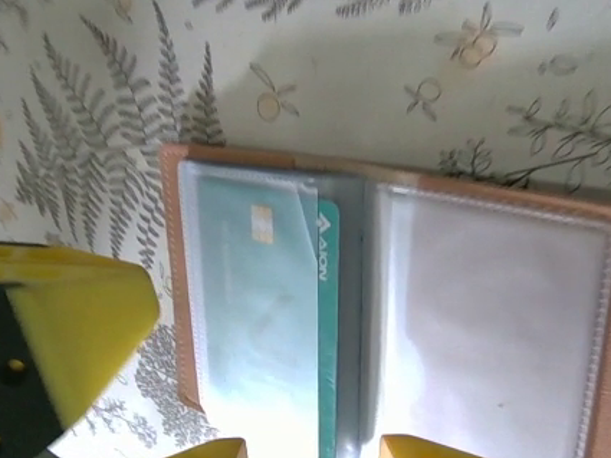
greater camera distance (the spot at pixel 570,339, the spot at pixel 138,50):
spot at pixel 138,50
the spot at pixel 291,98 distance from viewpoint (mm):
164
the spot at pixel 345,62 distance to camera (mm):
151
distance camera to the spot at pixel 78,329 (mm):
129
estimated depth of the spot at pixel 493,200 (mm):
128
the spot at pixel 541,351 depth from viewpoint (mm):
126
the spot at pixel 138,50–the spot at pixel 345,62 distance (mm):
87
